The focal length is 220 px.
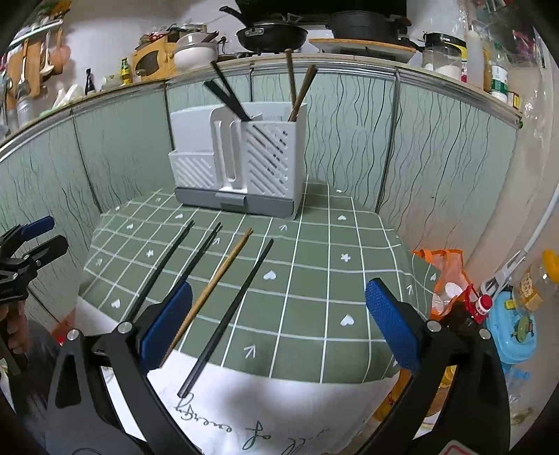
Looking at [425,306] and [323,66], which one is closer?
[425,306]

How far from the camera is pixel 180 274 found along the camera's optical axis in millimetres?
264

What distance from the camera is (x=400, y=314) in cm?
7.5

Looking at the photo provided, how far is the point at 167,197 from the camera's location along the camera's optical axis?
437 mm

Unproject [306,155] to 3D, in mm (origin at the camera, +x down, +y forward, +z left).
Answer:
(-221, 669, -94)

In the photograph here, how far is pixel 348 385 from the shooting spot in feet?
0.503

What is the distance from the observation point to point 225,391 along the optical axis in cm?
15.1

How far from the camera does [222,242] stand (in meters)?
0.318

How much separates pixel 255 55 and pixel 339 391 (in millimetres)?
1182

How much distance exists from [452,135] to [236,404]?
71.6 cm

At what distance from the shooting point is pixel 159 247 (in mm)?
307

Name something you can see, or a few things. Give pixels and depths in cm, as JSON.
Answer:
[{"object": "organizer", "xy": [245, 158], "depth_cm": 31.7}, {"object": "soft matt green cloth", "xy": [314, 280], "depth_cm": 26.0}]

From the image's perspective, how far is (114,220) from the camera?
0.363m

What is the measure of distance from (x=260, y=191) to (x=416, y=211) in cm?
52.8

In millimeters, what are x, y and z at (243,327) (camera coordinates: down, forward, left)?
(111, 210, 36)

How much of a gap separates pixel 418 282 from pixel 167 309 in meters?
0.329

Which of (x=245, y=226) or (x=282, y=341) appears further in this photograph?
(x=245, y=226)

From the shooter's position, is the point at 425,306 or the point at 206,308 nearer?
the point at 206,308
